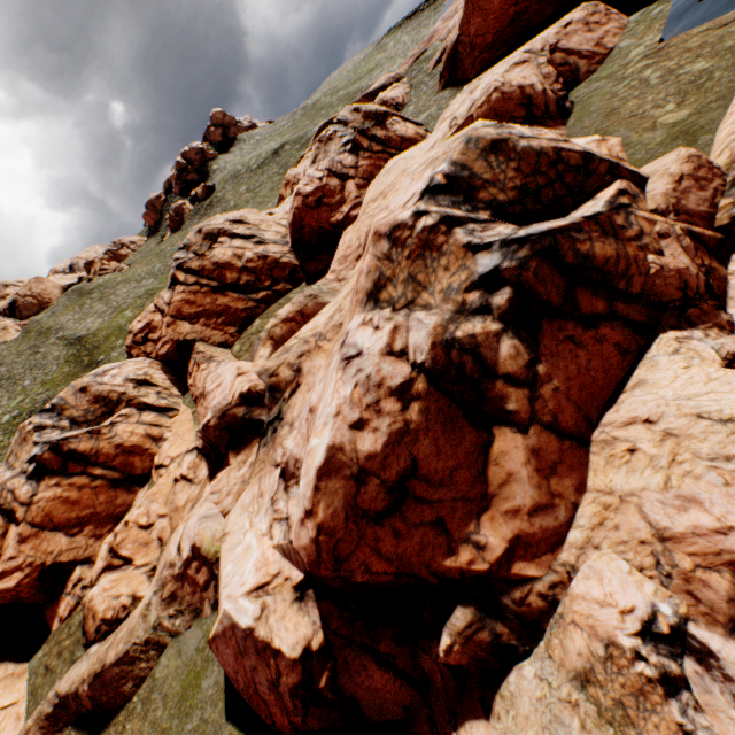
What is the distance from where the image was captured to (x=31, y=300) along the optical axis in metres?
67.4

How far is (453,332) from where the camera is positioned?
8.80m

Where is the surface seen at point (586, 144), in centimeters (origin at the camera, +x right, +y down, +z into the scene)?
(1002, -1023, 1683)

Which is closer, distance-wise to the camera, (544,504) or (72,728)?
(544,504)

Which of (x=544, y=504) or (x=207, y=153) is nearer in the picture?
(x=544, y=504)

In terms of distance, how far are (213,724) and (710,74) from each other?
103 feet

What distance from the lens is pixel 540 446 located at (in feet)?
26.3

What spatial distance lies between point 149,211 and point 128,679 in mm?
85317

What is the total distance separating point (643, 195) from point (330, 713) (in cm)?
1652

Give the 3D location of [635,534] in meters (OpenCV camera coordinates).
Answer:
(4.86, 3.03, 6.66)

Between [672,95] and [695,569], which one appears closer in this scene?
[695,569]

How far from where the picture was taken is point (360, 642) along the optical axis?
9.43 meters

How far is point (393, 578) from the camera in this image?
8.61 m

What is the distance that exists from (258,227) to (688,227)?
30306 mm

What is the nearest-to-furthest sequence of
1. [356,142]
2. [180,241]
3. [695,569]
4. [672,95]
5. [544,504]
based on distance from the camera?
[695,569]
[544,504]
[672,95]
[356,142]
[180,241]

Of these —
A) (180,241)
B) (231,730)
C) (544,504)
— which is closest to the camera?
(544,504)

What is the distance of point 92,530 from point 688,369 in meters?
27.9

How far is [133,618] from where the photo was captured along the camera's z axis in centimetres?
1573

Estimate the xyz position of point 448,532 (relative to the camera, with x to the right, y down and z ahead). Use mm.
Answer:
(1850, 3766, 8398)

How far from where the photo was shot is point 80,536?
20.9 m

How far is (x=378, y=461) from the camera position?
8.44 metres

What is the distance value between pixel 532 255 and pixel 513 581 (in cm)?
728

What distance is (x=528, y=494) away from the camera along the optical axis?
309 inches
